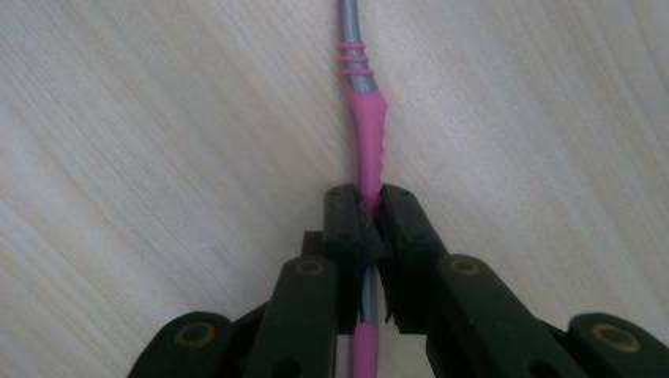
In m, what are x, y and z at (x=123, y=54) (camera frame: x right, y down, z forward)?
(-0.064, -0.041, 0.104)

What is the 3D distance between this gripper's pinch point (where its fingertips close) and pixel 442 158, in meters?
0.032

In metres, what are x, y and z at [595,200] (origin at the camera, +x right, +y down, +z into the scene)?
(0.093, 0.004, 0.120)

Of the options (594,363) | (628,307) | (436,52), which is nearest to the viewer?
(594,363)

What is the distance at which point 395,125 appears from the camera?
11.2 cm

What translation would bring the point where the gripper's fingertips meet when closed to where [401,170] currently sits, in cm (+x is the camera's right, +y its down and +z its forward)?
(1.4, -1.3, 0.3)

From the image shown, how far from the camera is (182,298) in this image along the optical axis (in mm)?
121

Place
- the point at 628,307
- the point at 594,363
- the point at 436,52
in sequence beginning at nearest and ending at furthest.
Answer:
the point at 594,363
the point at 436,52
the point at 628,307

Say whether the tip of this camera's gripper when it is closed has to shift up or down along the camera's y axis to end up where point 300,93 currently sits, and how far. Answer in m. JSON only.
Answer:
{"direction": "up", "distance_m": 0.037}

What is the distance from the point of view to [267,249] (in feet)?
0.389

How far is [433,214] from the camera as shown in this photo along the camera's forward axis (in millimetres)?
119

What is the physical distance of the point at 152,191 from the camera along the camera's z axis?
11.3 centimetres

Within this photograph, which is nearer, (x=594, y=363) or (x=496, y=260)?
(x=594, y=363)

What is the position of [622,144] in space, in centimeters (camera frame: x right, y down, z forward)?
(9.9, -1.5, 11.7)

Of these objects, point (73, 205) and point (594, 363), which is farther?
point (73, 205)

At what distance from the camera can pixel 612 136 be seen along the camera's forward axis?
0.116 metres

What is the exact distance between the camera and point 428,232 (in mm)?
76

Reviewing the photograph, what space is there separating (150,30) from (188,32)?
1.1 centimetres

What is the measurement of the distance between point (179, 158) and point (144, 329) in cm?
6.4

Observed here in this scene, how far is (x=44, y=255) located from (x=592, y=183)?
0.190 meters

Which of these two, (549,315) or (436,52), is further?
(549,315)

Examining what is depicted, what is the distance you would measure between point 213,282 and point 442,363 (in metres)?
0.083

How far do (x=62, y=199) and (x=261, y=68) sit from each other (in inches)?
3.08

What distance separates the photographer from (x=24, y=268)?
4.55 inches

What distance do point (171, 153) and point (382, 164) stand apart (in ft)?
0.223

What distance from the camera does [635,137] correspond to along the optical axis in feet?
0.382

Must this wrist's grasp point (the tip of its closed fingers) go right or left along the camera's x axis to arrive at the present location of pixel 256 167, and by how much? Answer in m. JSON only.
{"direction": "left", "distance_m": 0.034}
